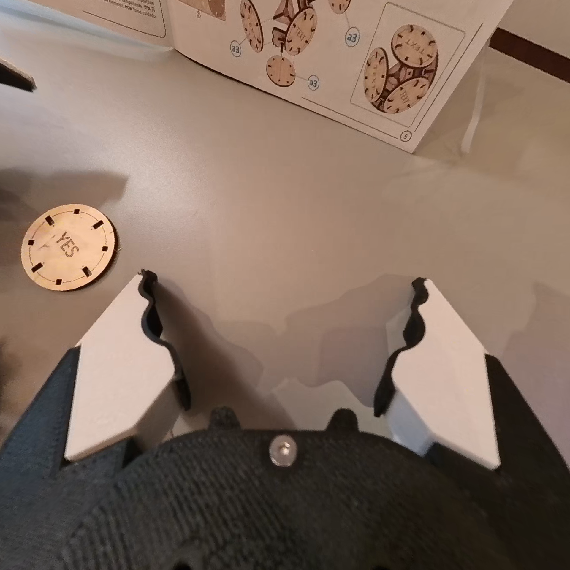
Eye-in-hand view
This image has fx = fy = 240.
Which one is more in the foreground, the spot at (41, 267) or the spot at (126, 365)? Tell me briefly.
Going with the spot at (126, 365).
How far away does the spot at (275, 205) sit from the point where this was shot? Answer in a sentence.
That's 14.9 centimetres.
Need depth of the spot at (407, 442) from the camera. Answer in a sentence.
Its depth is about 6.5 centimetres.
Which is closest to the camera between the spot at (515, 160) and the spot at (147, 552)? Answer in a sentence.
The spot at (147, 552) is the nearer one.
